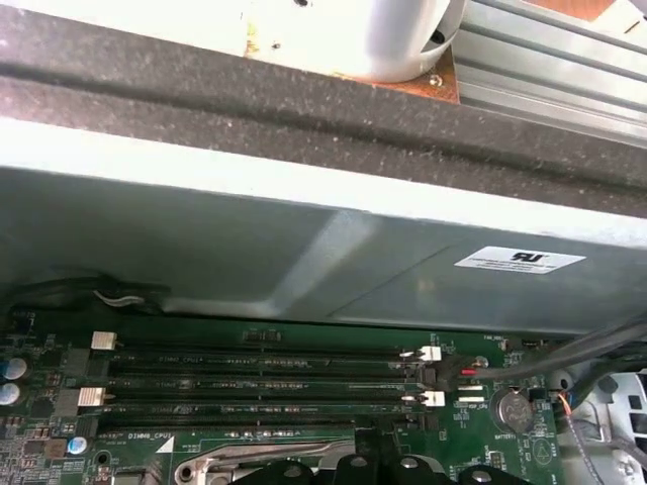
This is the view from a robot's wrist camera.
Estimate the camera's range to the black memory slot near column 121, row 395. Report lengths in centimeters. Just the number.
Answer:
16.1
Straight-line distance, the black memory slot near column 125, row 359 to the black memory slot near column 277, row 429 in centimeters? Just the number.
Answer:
7.1
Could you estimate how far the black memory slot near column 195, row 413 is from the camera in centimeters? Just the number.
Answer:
16.8
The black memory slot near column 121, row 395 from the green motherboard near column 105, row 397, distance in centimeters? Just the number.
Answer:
0.6
